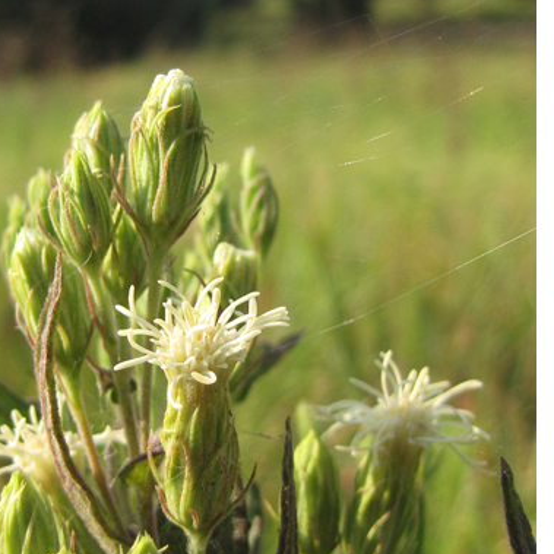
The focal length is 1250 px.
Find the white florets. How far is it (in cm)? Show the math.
Location: (196, 335)
Opposite edges: (116, 366), (287, 316)
Size in the image = √((287 − 116)² + (366 − 316)²) = 178 px
Physical size ≈ 1.4 cm
Distance = focal length × physical size ÷ size in the image = 1250 × 1.4 ÷ 178 = 9.8 cm
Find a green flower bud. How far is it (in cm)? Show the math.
Location: (168, 158)
Opposite edges: (162, 240), (174, 69)
Size in the image = √((174 − 162)² + (240 − 69)²) = 171 px
Physical size ≈ 1.4 cm
Distance = focal length × physical size ÷ size in the image = 1250 × 1.4 ÷ 171 = 10.2 cm
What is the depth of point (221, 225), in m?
0.118
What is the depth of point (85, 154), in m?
0.105
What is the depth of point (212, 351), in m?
0.099
